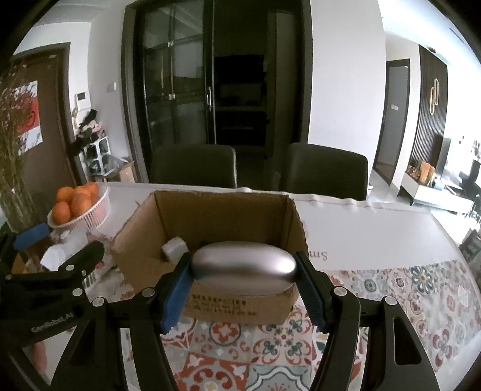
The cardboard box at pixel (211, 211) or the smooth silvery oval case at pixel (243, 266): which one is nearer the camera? the smooth silvery oval case
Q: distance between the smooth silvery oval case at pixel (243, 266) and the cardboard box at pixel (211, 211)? 215 mm
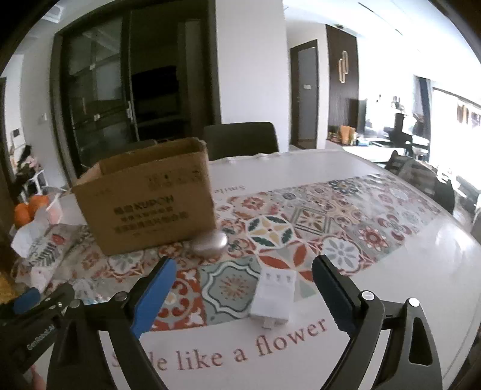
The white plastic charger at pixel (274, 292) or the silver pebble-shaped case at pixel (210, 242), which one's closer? the white plastic charger
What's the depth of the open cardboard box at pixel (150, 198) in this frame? 254 mm
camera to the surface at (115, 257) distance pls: 279 mm
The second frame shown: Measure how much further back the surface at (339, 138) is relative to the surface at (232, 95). 1050 mm
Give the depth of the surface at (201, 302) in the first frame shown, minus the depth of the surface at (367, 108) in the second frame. -2108 mm
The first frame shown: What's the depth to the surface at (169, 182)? 686 mm
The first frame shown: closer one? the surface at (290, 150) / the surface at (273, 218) the surface at (273, 218)
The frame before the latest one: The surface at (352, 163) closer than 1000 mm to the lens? yes
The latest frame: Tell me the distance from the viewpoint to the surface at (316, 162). 632 mm
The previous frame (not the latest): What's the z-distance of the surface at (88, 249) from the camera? 102 mm
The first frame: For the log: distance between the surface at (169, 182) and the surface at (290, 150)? 499 mm
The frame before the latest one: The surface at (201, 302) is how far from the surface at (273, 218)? 172 mm
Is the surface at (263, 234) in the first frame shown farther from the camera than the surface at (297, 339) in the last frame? yes
